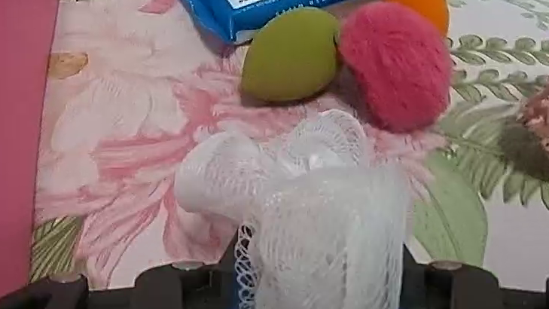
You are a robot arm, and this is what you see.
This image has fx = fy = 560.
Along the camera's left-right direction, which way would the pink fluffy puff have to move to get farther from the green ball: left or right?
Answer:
right
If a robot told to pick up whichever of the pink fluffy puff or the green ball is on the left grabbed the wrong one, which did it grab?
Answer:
the pink fluffy puff
